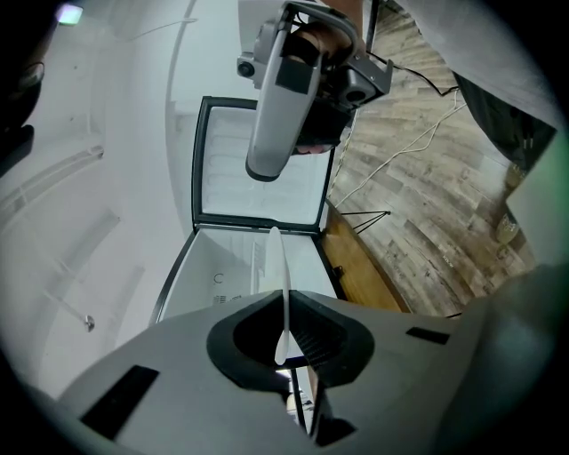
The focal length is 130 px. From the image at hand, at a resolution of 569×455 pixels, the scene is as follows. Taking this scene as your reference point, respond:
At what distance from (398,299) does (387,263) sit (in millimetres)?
1100

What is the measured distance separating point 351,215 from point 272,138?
1794 millimetres

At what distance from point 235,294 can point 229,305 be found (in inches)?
20.63

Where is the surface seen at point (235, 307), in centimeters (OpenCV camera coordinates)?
(-3.1, 5.0, 7.3)

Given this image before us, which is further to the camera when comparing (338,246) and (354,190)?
(354,190)

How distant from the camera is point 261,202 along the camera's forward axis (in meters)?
0.491

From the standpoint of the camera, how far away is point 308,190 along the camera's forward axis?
1.658ft

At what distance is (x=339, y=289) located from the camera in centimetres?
42.1

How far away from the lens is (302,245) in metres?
0.590

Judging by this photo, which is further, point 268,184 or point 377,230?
point 377,230

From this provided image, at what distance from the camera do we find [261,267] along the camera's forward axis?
2.092ft

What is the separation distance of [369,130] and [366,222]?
1.150 meters

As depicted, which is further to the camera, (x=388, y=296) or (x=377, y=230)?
(x=377, y=230)

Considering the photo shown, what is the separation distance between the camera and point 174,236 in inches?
89.24

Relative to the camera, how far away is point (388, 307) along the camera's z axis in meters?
0.259

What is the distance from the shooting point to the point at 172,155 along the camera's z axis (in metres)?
1.785

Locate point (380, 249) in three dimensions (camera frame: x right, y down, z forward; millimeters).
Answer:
(953, 228, 1175)

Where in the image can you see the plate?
[281,275]
